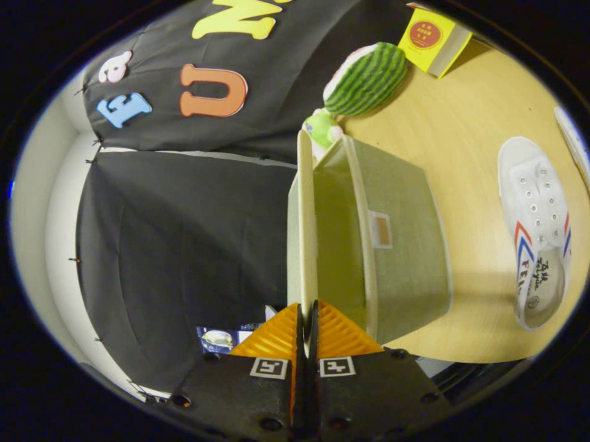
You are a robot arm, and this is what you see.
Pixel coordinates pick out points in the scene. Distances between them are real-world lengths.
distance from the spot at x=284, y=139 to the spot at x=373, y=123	51.3 cm
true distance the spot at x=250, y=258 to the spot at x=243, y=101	87.8 cm
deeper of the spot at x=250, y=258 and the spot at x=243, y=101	the spot at x=250, y=258
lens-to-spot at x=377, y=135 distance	42.2 cm
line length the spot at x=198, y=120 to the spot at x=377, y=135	75.6 cm
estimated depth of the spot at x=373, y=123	43.5 cm
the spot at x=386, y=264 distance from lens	17.1 cm
